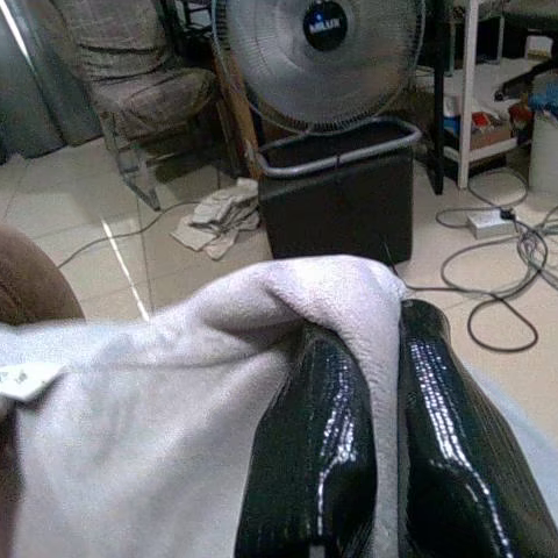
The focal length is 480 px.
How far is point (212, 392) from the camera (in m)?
0.113
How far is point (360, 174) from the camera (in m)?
1.050
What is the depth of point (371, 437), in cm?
6.2
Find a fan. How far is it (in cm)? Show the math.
Location: (316, 64)
Edge pixels: (222, 67), (414, 67)
Apparent span = 414 - 222 = 192 px
Physical span ≈ 41.8 cm
Depth = focal length * physical span / apparent span = 480 * 41.8 / 192 = 104.5 cm
